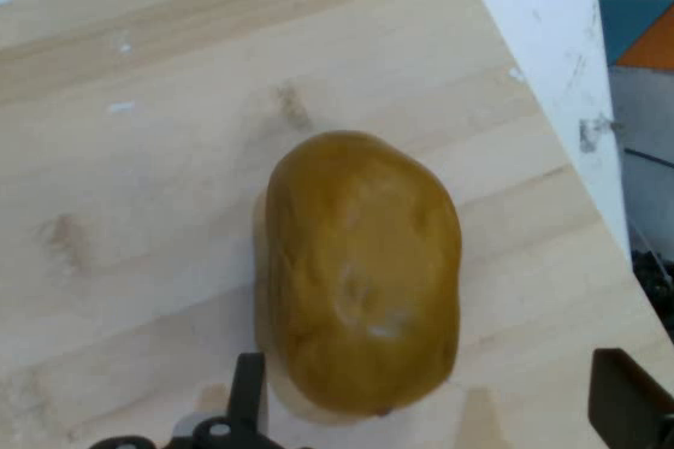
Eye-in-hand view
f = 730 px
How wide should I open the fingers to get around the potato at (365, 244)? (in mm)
Approximately 58 mm.
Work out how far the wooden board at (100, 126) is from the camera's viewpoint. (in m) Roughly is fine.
I'd estimate 0.28 m.
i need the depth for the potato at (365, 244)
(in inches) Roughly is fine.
Around 8 in.
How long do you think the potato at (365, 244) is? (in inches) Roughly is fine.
I'd guess 3 in.
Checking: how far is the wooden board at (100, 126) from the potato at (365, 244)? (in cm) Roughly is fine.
~12 cm
